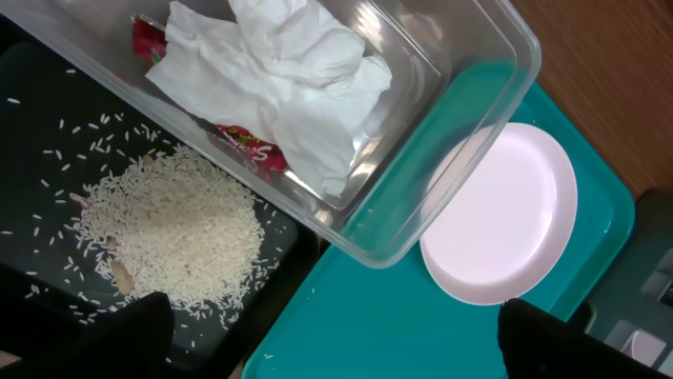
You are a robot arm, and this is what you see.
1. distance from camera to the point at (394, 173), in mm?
I'd estimate 305 mm.
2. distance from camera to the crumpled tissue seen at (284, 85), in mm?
I'd estimate 238 mm.
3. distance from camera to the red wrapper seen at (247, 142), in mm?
I'd estimate 251 mm.
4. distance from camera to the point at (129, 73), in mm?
I'd estimate 242 mm.
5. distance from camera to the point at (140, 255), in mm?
I'd estimate 271 mm.
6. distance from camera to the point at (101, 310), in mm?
I'd estimate 273 mm.
